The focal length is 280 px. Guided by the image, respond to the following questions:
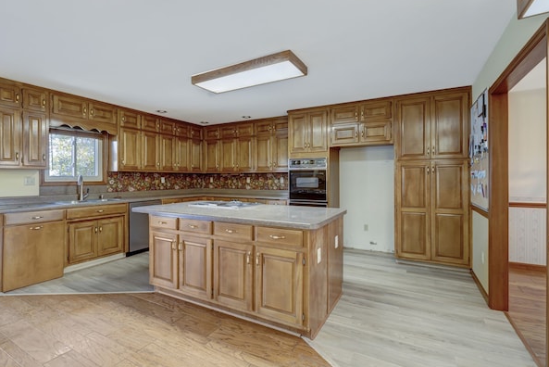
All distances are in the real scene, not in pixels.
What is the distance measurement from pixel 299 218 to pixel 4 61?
322cm

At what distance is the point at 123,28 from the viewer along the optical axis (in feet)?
6.85

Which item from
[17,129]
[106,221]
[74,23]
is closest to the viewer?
[74,23]

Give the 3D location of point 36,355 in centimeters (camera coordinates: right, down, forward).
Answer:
(-164, 118, 188)

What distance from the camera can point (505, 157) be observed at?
256 cm

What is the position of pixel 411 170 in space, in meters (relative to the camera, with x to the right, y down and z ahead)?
(1.89, -0.19, 3.92)

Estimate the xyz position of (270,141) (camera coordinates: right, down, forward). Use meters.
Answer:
(-0.08, -0.80, 5.23)

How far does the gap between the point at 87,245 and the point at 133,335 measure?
7.07ft

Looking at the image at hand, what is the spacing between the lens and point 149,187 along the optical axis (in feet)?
17.0

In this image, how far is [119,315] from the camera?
2434mm

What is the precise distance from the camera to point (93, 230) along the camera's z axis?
148 inches

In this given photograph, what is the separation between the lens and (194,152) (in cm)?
580

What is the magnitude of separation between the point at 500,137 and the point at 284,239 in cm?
217

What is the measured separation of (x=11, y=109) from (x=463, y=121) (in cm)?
549

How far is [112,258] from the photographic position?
405 cm

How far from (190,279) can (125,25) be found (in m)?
2.21

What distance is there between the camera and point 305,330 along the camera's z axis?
6.96 ft

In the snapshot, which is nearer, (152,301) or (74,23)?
(74,23)

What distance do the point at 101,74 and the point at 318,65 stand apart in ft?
7.75

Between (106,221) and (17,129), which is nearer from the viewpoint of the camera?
(17,129)

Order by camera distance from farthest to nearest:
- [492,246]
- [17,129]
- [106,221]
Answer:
1. [106,221]
2. [17,129]
3. [492,246]

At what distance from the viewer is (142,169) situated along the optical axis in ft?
15.5

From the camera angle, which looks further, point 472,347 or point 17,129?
point 17,129
